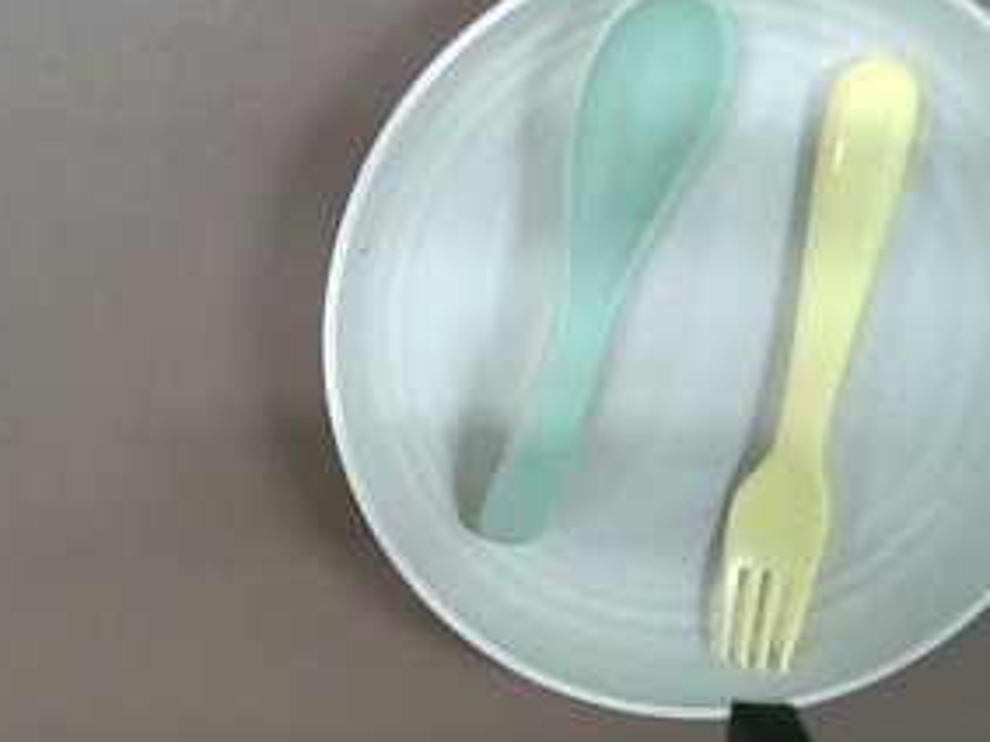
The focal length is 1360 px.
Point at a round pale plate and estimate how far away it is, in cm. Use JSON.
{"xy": [981, 379], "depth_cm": 36.1}
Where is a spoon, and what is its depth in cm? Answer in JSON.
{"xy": [655, 82], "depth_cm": 33.0}
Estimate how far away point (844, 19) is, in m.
0.339
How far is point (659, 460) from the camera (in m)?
0.363
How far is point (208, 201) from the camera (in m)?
0.345
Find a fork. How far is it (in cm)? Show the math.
Location: (778, 509)
Edges: (744, 661), (890, 56)
Size in the image = sqrt((890 - 744)^2 + (661 - 56)^2) = 622 px
Actual size: about 16.3 cm
Distance from the camera = focal length * actual size / size in the image = 1360 * 16.3 / 622 = 35.6 cm
